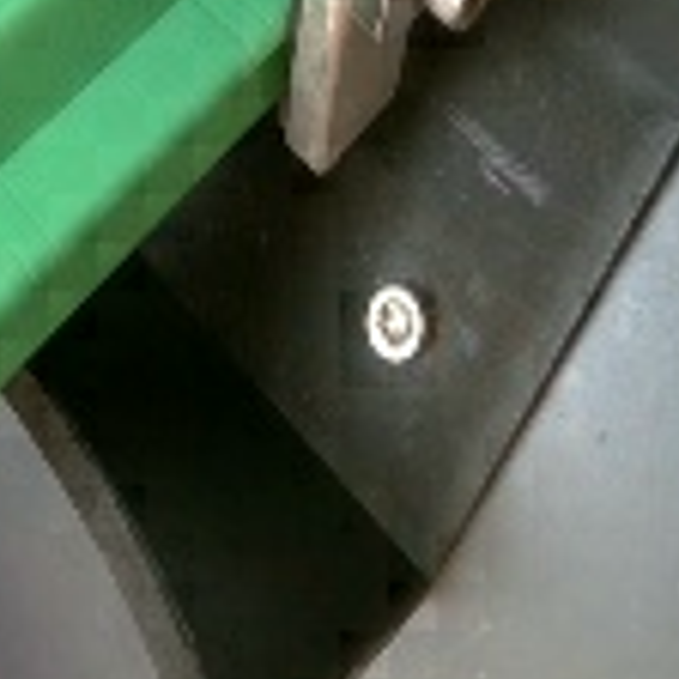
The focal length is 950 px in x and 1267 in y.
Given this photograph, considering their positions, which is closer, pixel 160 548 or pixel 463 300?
pixel 160 548

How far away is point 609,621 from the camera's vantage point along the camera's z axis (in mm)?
164

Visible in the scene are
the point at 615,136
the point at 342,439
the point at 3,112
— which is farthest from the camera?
the point at 342,439

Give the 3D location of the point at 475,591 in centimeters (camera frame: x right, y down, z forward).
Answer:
(2.2, 3.2, 17.2)

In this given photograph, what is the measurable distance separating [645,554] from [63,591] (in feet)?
0.387

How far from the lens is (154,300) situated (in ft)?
0.570

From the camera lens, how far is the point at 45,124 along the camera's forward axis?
0.122 m

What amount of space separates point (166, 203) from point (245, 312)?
4.9 centimetres

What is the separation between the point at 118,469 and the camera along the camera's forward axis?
13.2cm

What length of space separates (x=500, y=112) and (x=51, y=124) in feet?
0.238

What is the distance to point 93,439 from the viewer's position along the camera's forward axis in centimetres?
13.3

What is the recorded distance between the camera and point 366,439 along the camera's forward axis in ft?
0.555

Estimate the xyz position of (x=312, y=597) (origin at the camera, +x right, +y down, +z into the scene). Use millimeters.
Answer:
(-4, 27, 141)

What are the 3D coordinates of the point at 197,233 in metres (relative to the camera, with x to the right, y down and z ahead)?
(-0.027, -0.015, 0.179)

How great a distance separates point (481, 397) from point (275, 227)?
42mm

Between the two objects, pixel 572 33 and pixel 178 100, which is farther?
pixel 572 33

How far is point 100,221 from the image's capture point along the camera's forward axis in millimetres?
118

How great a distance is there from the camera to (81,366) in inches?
5.65

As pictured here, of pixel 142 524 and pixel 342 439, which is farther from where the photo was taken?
pixel 342 439

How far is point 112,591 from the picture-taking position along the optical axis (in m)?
0.202

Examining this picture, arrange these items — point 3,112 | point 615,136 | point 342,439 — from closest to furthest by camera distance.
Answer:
point 3,112
point 615,136
point 342,439

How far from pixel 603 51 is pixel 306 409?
0.066 meters
